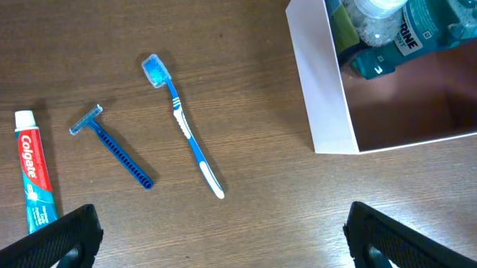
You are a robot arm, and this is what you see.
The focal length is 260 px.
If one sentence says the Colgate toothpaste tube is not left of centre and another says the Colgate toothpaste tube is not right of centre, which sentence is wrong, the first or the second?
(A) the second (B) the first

B

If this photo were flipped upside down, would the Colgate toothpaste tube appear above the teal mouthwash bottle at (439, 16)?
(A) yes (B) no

A

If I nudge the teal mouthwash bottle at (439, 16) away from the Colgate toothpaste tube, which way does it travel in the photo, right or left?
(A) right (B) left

A

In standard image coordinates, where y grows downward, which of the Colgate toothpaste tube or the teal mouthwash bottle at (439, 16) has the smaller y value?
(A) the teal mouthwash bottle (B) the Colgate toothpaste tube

A

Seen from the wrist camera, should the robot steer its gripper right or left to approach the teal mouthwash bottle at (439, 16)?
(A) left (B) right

B

